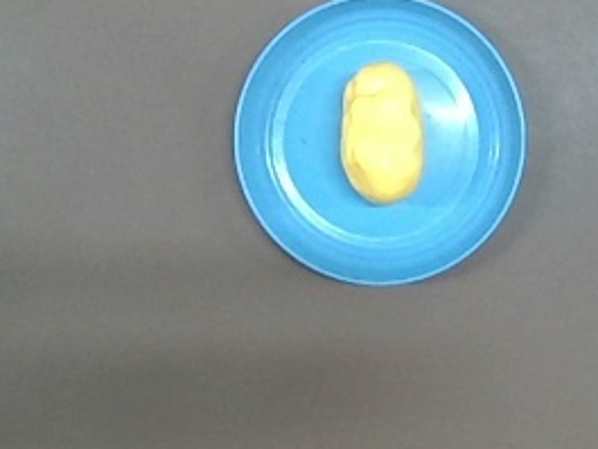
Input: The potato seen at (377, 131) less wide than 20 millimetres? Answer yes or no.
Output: No
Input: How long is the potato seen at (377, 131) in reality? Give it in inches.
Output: 3.7 inches
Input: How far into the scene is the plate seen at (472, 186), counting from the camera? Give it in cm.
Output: 60.1 centimetres
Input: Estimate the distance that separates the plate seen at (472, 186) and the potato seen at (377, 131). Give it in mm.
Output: 83 millimetres
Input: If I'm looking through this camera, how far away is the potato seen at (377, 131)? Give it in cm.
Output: 55.8 centimetres
